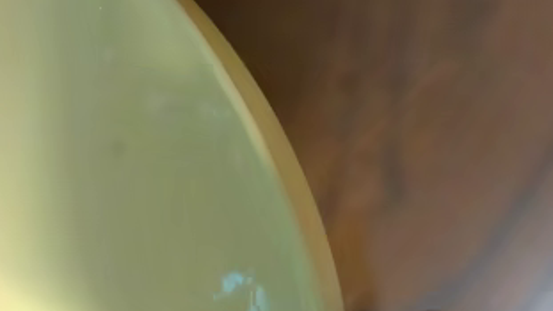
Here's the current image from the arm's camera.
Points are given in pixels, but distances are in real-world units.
dist pixel (240,22) to pixel (384,306): 0.119 m
3D dist pixel (411,64) to pixel (443,210): 0.054 m
depth reading for pixel (244,25): 0.218 m
pixel (463,109) to pixel (244,25) straight line: 0.086 m
pixel (384,306) distance from lens: 0.213 m
range to pixel (240,22): 0.218 m
camera depth of pixel (411,64): 0.206 m
pixel (475,274) depth (from camera): 0.205 m
